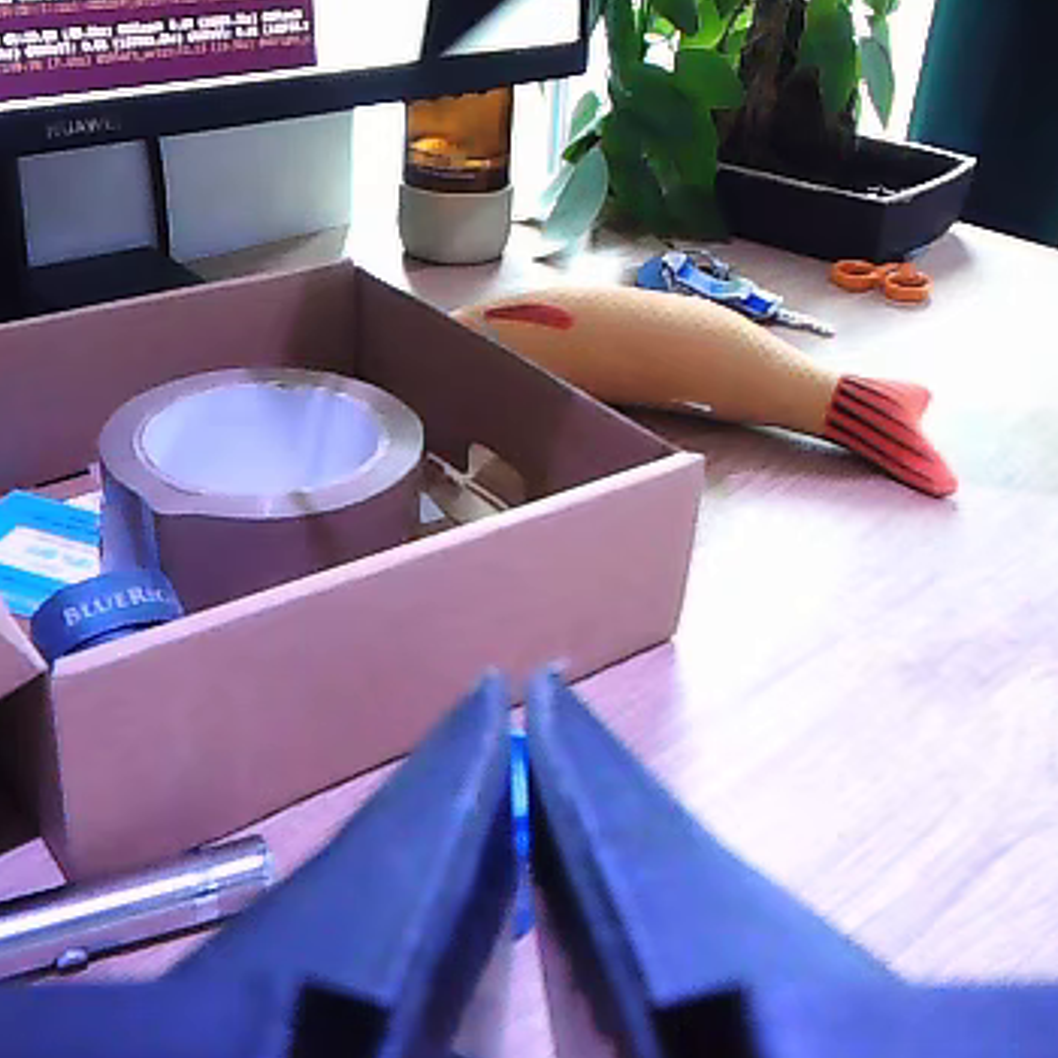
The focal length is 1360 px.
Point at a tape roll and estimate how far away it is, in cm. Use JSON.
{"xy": [261, 470], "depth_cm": 43.5}
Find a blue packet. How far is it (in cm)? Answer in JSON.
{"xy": [37, 548], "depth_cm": 47.2}
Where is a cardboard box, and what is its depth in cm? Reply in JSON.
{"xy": [391, 633], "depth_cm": 35.8}
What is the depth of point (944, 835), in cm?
36.8
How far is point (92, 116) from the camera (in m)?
0.542
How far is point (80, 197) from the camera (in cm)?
69.8
